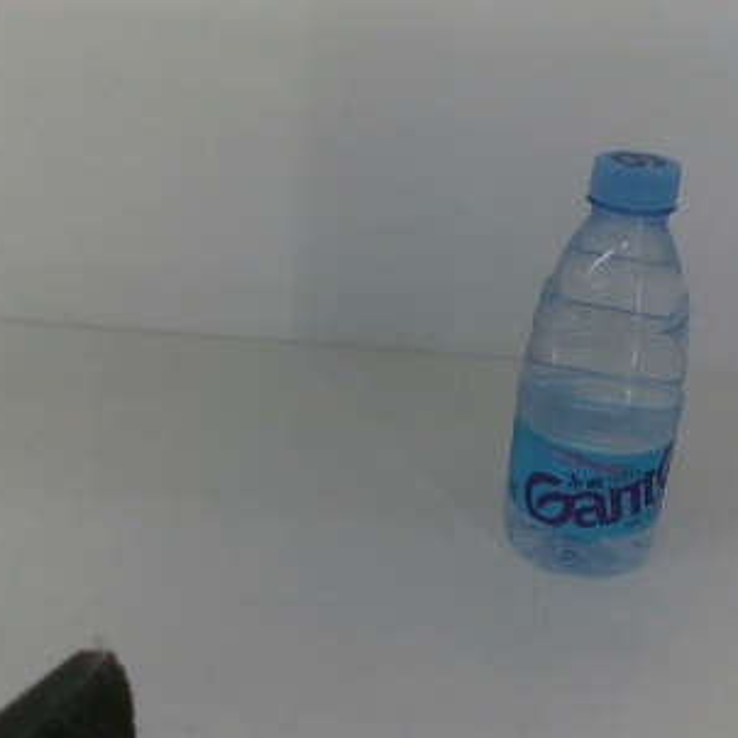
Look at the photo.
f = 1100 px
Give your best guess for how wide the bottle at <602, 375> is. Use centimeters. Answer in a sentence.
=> For the bottle at <602, 375>, the width is 5.9cm.
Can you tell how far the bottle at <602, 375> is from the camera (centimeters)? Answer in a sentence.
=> In camera coordinates, the bottle at <602, 375> has a depth of 40.7cm.
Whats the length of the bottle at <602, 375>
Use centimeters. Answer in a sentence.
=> The real-world length of the bottle at <602, 375> comes to approximately 16.1cm.
